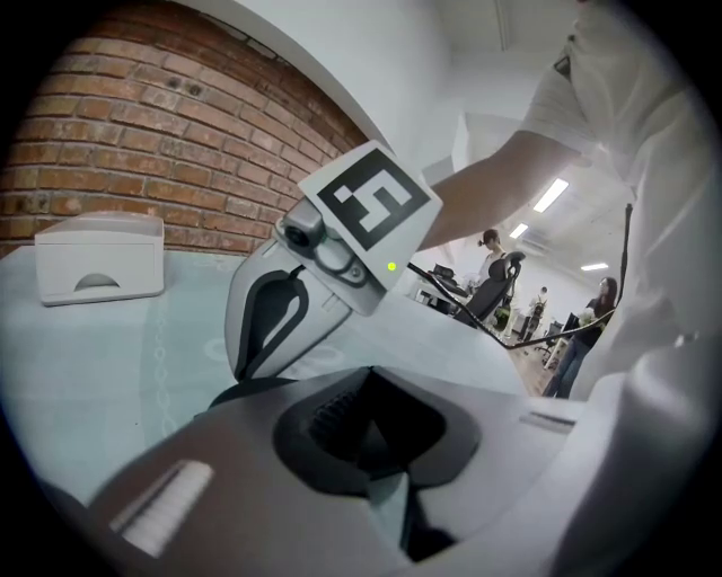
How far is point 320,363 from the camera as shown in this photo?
187 mm

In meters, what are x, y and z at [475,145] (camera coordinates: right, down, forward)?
(1.751, -2.181, 1.884)

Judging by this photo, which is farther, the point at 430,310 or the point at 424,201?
the point at 430,310

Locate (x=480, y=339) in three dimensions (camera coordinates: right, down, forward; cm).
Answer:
(37.8, 17.1, 47.0)

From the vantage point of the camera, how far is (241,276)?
0.12 m

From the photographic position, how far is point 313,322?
0.398ft

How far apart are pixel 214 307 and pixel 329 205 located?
9.11 inches

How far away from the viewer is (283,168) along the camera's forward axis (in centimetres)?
50.2

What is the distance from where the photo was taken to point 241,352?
0.10m

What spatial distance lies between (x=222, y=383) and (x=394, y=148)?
40.13 inches

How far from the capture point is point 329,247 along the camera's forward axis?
4.50 inches

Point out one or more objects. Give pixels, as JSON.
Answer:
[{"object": "brick wall", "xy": [148, 125]}]

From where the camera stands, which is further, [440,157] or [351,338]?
[440,157]

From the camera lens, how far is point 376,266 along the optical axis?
0.10 metres

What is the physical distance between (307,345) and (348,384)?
0.160ft

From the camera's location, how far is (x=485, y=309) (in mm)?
729

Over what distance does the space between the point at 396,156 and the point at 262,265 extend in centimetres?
95.1
